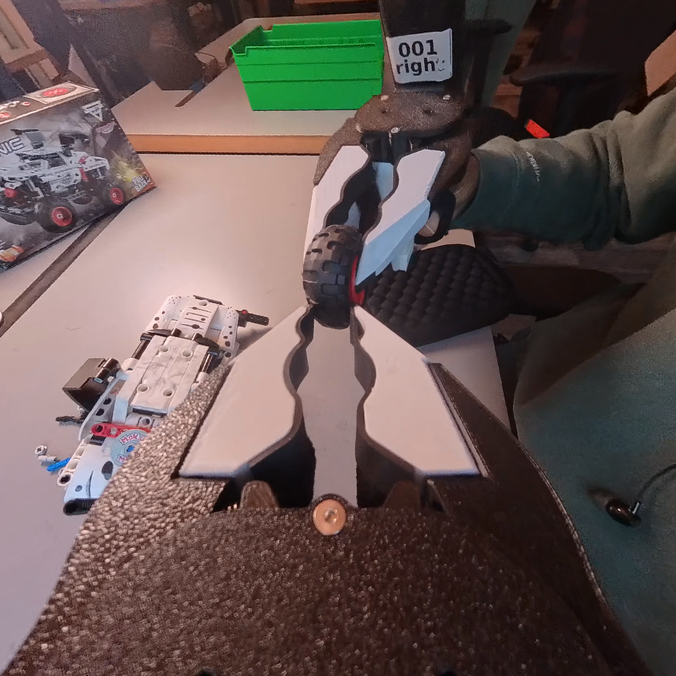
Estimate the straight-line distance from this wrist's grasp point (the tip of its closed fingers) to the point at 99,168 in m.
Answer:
0.544

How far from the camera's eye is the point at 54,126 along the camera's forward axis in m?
0.393

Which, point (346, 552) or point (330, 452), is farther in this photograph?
point (330, 452)

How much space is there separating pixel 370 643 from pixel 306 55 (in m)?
0.758

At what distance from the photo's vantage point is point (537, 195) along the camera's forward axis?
275 millimetres

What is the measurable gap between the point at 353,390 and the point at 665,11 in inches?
46.58

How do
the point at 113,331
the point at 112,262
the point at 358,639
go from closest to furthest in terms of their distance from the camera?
1. the point at 358,639
2. the point at 113,331
3. the point at 112,262

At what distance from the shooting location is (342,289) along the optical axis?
0.141 m

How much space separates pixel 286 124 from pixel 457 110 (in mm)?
527

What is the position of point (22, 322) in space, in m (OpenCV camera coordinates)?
(-0.396, -0.019, 0.356)

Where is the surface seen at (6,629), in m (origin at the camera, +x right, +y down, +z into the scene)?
(-0.230, 0.202, 0.197)

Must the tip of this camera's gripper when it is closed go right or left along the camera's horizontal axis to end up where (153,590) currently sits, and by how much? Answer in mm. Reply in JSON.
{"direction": "left", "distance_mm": 28}

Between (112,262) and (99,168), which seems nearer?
(112,262)

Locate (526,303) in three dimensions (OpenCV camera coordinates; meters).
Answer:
(0.270, -0.049, 0.406)

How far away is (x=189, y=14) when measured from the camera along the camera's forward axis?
120.9 cm

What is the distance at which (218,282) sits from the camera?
0.381 m

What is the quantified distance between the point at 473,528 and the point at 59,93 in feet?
2.192

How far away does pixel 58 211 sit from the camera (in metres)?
0.432

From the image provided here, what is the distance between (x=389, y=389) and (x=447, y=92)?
0.213m

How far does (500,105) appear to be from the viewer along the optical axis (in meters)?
2.111

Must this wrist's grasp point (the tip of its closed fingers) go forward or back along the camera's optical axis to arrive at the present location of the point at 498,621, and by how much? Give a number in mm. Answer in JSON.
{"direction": "back", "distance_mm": 112}

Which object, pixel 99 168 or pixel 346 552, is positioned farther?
pixel 99 168

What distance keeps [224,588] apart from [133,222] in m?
0.579

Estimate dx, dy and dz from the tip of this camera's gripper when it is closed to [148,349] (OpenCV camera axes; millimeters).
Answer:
(-139, 23, 55)

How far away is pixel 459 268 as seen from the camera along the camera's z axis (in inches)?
13.58

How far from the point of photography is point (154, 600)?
1.67 inches

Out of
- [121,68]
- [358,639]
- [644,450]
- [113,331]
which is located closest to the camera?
[358,639]
